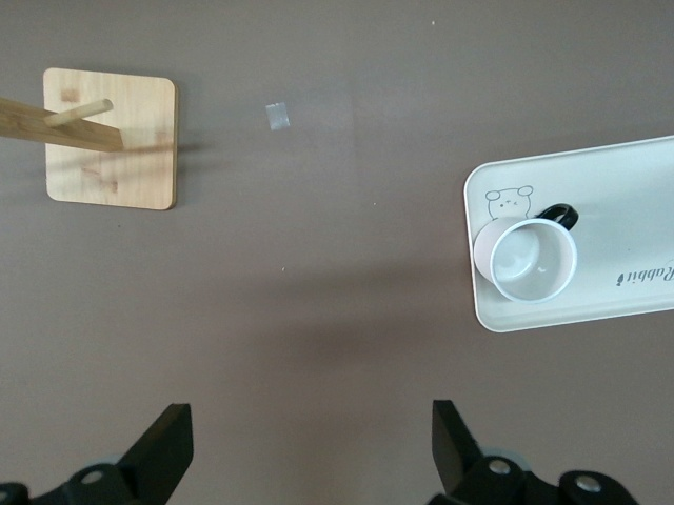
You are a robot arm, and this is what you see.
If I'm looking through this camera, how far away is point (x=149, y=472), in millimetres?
Approx. 117 millimetres.
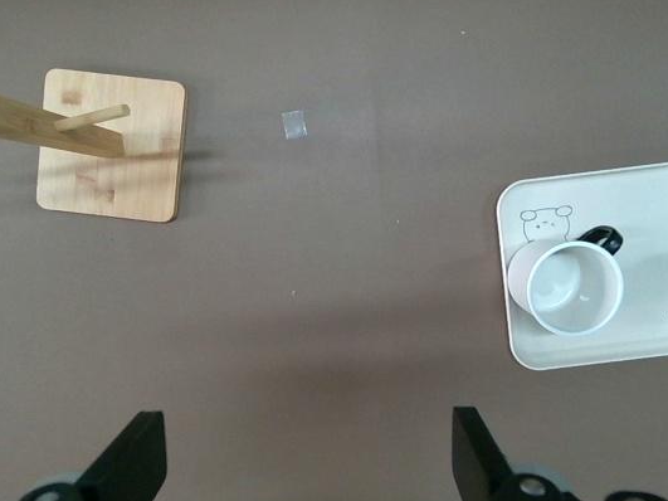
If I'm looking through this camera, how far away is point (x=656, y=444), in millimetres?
Approx. 570 millimetres.
